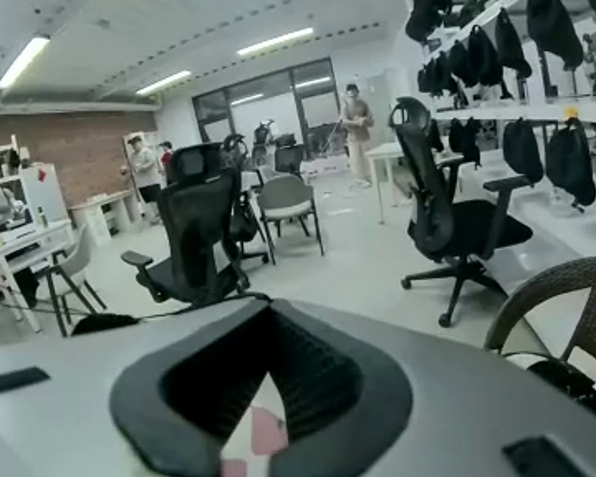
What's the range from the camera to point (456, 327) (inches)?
47.7
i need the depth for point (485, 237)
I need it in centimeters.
105.5
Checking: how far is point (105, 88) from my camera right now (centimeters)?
318.2
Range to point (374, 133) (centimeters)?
418.4
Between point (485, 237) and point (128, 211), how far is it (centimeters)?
531.4
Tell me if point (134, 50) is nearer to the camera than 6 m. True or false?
true
